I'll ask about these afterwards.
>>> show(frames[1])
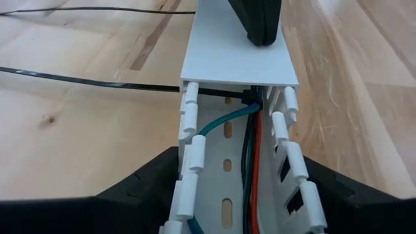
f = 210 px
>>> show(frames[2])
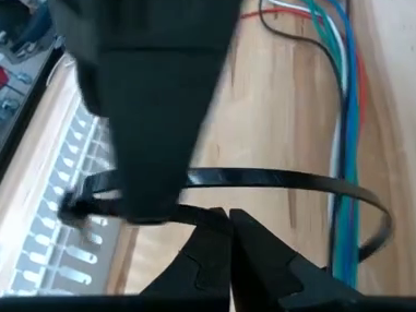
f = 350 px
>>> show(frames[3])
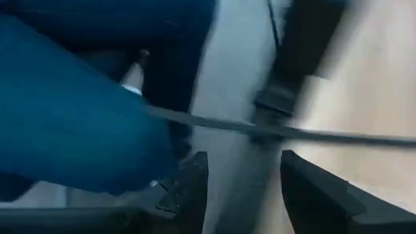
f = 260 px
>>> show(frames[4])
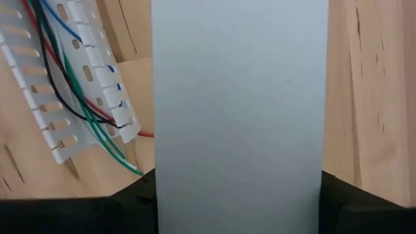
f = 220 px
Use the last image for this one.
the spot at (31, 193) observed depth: 0.192 m
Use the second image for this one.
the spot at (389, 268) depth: 0.138 m
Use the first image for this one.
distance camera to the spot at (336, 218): 0.062 m
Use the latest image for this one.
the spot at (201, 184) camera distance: 0.062 m
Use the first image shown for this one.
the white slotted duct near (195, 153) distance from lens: 0.075 m
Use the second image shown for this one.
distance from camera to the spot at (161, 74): 0.071 m
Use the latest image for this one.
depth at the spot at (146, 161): 0.196 m
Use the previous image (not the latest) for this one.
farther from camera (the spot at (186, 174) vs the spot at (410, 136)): the spot at (410, 136)
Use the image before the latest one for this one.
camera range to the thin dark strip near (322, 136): 0.115 m
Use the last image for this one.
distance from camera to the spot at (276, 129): 0.061 m
